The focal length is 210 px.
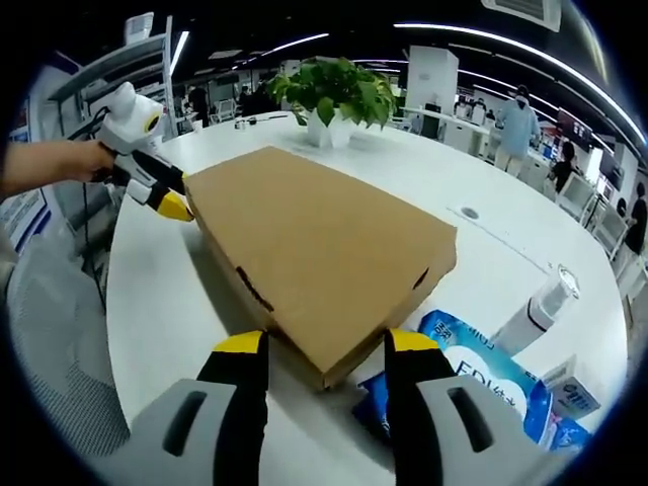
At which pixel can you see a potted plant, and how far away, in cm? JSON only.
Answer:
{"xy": [329, 96], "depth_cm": 46.4}

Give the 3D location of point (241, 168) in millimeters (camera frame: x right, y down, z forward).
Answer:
(-104, -87, 241)

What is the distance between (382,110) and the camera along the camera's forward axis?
49.7 cm

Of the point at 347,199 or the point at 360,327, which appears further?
the point at 347,199

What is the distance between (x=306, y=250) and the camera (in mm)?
133

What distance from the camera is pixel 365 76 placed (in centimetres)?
45.4

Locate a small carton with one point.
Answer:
[572,390]

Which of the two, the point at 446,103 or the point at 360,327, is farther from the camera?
the point at 446,103

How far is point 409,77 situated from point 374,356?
595.6 cm

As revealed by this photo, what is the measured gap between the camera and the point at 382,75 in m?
0.458

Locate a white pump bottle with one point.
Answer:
[538, 309]

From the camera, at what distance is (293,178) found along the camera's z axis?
0.212 meters

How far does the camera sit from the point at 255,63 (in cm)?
440.5

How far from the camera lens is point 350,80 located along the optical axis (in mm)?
445

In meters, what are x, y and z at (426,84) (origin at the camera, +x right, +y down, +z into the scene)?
(2.466, -3.756, 3.738)

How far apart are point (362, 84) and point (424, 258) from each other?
19.92 inches

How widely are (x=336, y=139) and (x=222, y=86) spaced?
6.196 m

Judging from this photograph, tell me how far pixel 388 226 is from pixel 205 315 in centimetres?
19.7

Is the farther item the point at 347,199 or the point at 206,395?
the point at 347,199

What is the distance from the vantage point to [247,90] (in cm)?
470.9
